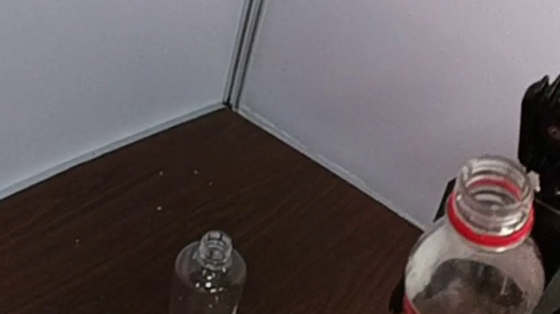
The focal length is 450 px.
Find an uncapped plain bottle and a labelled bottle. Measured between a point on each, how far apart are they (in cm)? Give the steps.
Uncapped plain bottle: at (206, 299), depth ≈ 39.9 cm
Labelled bottle: at (469, 297), depth ≈ 15.3 cm
Difference in the image plane ≈ 14.1 cm
Depth difference = 39.9 − 15.3 = 24.6 cm
Straight-line distance = √(difference in the image plane² + depth difference²) = √(14.1² + 24.6²) = 28.4 cm
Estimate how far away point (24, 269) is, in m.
0.509
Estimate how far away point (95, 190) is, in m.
0.653
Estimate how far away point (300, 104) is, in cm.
90.3
